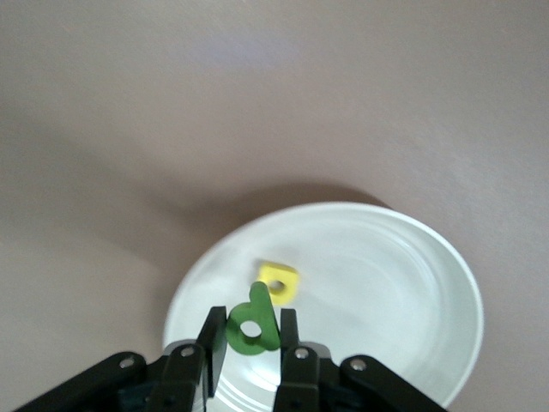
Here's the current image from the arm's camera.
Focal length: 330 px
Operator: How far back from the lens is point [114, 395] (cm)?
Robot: 9.8
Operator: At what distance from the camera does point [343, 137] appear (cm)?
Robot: 18.9
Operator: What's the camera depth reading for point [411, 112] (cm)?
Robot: 18.7
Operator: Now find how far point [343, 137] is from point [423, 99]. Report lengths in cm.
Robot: 4.9
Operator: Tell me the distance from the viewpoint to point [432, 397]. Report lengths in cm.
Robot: 22.8
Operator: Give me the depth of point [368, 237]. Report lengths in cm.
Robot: 20.2
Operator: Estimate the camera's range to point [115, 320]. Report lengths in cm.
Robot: 21.8
